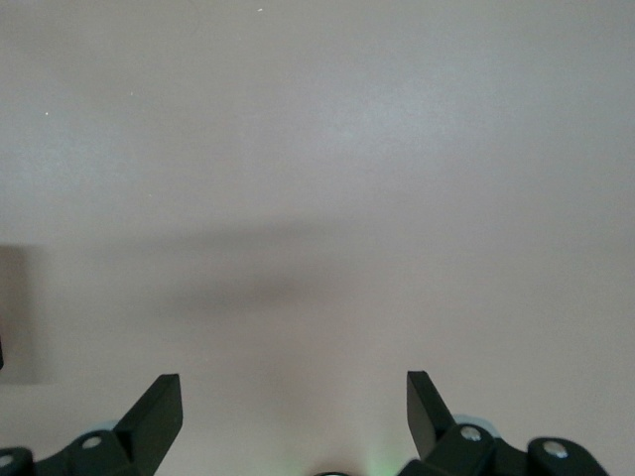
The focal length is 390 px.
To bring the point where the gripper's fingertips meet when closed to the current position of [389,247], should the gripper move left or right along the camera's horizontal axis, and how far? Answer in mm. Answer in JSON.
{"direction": "right", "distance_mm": 122}

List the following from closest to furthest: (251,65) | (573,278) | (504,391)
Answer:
(251,65) < (573,278) < (504,391)

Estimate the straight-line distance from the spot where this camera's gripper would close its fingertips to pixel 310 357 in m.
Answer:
0.51

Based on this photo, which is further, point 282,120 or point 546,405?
point 546,405

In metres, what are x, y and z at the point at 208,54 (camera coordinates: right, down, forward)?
(-0.166, -0.277, 0.570)

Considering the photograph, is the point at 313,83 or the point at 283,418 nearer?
the point at 313,83

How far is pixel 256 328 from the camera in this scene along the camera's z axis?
64.7 centimetres

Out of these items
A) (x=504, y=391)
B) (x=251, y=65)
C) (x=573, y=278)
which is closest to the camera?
(x=251, y=65)

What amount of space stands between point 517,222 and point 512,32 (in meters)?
0.28

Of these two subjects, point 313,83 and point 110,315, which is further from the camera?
point 110,315

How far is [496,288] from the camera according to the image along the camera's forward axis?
619 mm

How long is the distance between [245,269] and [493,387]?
0.47 m

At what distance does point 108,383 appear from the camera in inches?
26.53

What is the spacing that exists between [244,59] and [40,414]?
716 mm

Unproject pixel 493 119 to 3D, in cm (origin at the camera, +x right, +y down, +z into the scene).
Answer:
(26.1, -18.1, 57.3)

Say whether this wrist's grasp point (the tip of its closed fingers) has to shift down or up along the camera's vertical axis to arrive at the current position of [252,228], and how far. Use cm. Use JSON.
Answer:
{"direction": "up", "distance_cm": 7.7}

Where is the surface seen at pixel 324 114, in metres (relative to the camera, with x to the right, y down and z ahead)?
(0.008, -0.189, 0.580)

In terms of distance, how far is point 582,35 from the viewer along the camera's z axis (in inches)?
21.55

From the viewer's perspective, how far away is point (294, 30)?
1.838 feet

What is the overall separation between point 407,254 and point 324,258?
13.2cm

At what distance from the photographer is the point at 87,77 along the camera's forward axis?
0.58m

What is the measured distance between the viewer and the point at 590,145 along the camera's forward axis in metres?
0.57

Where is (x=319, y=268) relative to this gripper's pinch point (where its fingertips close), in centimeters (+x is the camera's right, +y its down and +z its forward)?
(1.1, -1.3, 46.0)

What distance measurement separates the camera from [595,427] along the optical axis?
2.161 feet

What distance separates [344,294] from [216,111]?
1.148 ft

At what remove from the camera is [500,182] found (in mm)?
589

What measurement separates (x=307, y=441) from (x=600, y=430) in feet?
1.68
